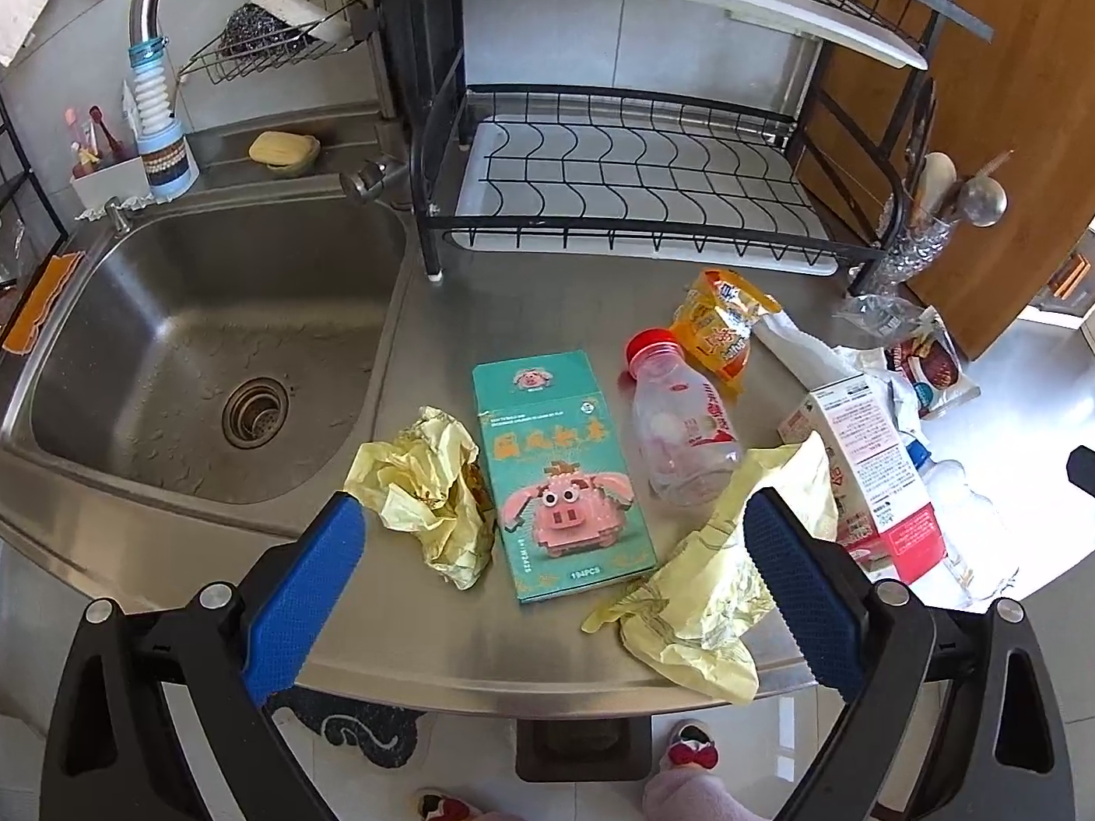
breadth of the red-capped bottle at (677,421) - 6 centimeters
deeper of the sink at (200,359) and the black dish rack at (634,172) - the sink
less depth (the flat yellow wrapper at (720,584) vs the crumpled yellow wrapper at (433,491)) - the flat yellow wrapper
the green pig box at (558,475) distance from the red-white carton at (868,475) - 20 centimeters
